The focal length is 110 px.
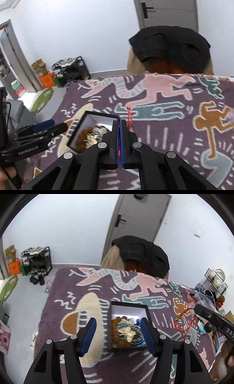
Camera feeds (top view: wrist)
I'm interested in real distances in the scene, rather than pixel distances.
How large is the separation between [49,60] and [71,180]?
97.63 inches

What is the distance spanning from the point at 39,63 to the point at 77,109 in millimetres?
2365

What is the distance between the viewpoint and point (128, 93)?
15.86 inches

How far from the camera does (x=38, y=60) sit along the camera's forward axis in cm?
195.0

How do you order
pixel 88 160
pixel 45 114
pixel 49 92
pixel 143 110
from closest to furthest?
1. pixel 88 160
2. pixel 143 110
3. pixel 45 114
4. pixel 49 92

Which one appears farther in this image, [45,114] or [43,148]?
[45,114]

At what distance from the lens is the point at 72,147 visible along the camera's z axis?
231 mm

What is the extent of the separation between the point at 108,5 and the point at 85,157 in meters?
1.653

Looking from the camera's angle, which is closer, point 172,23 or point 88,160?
point 88,160

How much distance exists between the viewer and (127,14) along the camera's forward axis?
1194mm

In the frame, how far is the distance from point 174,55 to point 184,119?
0.393 meters

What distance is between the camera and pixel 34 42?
64.54 inches

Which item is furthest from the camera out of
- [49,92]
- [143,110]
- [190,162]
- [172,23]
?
[49,92]

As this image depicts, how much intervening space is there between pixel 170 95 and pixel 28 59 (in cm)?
294.7

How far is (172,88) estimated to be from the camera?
36.3 centimetres

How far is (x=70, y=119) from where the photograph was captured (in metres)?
0.366

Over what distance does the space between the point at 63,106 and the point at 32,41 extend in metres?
2.288

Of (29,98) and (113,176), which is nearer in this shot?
(113,176)

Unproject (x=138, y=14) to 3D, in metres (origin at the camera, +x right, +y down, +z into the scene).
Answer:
(0.286, -1.076, 1.154)

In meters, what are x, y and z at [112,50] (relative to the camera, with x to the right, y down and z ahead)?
(-0.068, -0.699, 1.634)

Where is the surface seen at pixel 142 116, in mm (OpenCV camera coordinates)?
(74, 62, 314)

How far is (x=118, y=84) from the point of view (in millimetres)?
438

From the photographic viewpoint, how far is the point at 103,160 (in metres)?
0.072
